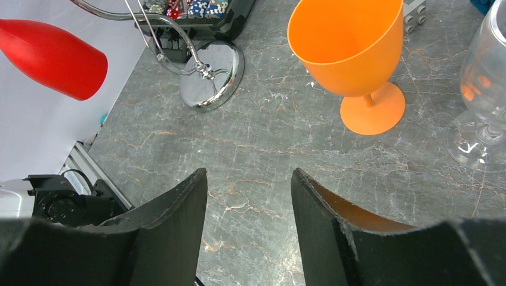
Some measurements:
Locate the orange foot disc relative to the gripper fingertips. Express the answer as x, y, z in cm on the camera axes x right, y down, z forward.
[14.4, -4.5, 16.5]
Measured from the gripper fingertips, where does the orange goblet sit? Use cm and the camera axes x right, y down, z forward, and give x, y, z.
[9.2, -12.0, 9.9]
